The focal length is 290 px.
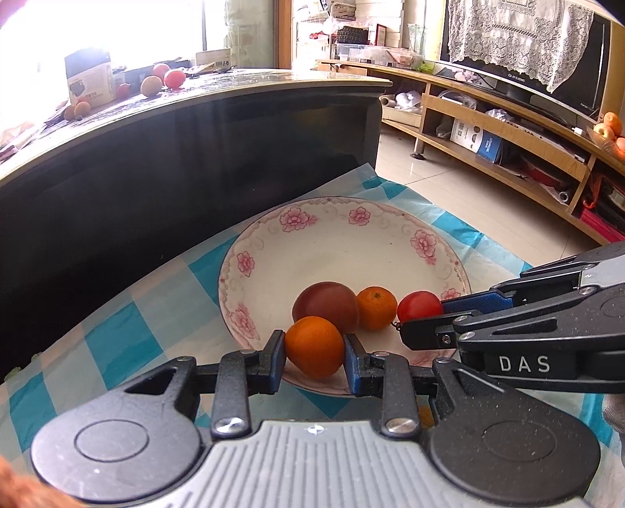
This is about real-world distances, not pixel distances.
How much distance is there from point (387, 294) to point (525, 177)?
3.574 ft

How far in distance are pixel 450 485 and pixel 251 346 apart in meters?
0.136

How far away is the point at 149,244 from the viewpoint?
0.730ft

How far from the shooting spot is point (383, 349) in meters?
0.187

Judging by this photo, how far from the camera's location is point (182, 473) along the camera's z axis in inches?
1.66

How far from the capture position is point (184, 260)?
0.241m

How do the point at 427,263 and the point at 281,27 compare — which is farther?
the point at 281,27

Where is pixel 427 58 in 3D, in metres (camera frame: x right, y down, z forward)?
(0.545, -1.025, 1.046)

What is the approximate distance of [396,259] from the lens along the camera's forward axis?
0.244 metres

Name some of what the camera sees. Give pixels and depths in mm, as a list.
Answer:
- wooden TV stand [508, 129]: 744 mm
- dark red round fruit [326, 304]: 170 mm
- dark coffee table [195, 129]: 194 mm
- red tomato [419, 307]: 168 mm
- small orange [377, 308]: 187 mm

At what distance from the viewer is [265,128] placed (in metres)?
0.235

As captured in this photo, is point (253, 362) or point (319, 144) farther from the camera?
point (319, 144)

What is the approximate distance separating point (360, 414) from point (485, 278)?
175 millimetres

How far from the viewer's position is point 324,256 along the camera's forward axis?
0.244 m

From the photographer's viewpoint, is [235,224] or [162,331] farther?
[235,224]

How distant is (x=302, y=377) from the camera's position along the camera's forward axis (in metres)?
0.149

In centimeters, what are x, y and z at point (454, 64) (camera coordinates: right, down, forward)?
(62.2, -91.9, 94.1)

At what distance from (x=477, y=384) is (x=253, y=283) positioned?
0.173 meters
